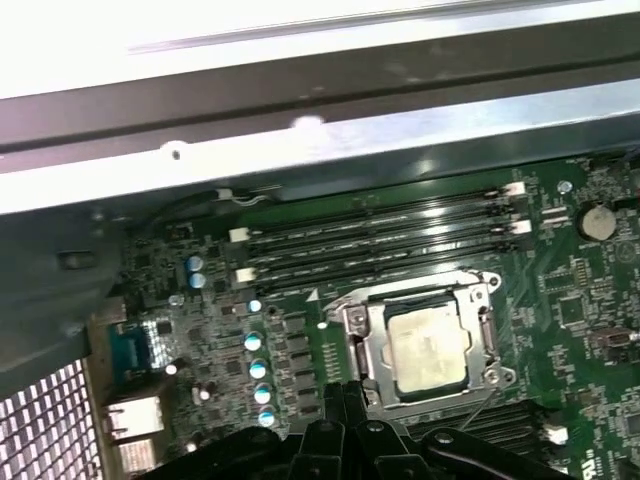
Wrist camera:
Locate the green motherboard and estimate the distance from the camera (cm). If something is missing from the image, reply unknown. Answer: 560,290, 23.2 cm
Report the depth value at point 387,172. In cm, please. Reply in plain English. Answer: In camera coordinates, point 387,172 has a depth of 19.5 cm.
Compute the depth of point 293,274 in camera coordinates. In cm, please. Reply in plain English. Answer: The camera is separated from point 293,274 by 21.9 cm.
